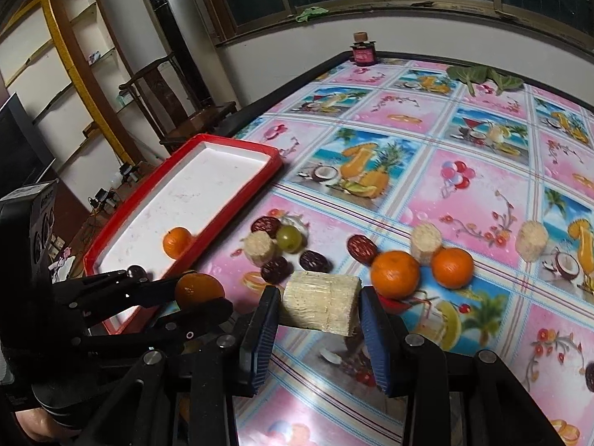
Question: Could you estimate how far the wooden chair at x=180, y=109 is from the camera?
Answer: 56.2 in

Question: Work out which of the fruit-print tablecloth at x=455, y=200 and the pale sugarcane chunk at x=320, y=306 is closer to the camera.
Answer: The pale sugarcane chunk

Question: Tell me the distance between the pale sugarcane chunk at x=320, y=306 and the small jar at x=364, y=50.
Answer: 24.4 in

